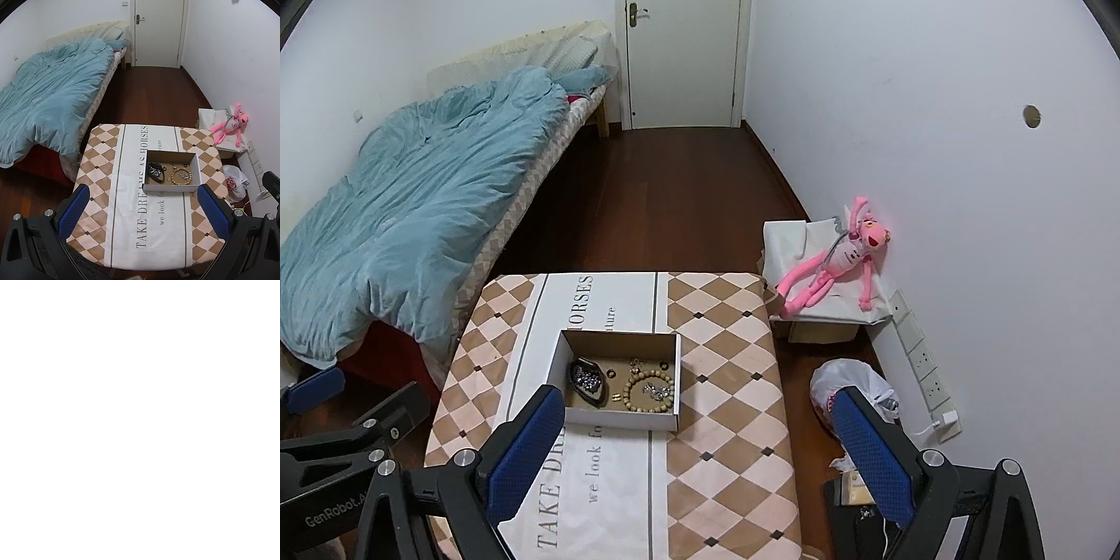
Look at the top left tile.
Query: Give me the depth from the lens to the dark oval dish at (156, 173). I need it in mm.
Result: 445 millimetres
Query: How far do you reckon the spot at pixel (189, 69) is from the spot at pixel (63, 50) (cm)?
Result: 195.2 centimetres
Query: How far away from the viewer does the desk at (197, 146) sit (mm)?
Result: 529 millimetres
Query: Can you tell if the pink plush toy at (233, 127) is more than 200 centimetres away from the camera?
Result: nope
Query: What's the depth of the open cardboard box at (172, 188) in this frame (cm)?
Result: 38.0 centimetres
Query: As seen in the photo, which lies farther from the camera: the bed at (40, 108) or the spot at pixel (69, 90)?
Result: the spot at pixel (69, 90)
